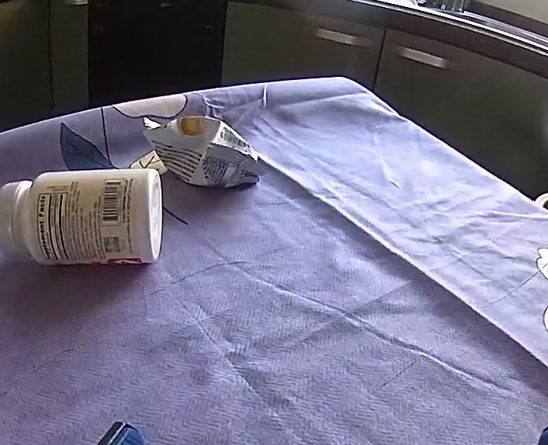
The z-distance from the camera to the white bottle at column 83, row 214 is 21 centimeters.
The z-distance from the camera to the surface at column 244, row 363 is 19 centimeters.
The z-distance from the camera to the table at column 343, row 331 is 21 centimeters.
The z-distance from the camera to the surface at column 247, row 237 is 26 centimeters.
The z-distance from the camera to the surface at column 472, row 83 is 78 centimeters.
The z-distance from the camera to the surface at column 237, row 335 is 20 centimeters.
